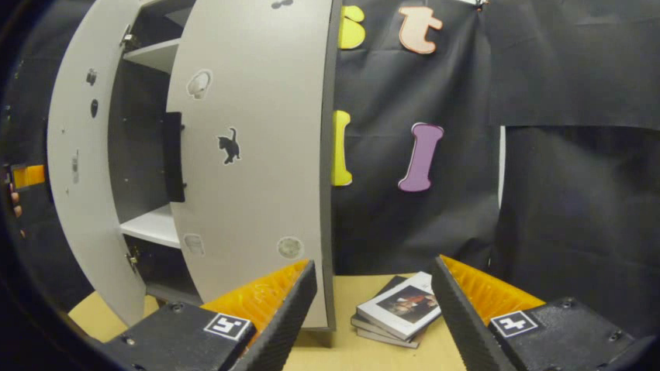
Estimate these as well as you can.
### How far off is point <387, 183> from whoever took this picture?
~91.2 cm

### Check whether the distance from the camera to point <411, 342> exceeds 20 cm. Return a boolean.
true

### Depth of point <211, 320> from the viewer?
~7.6 cm

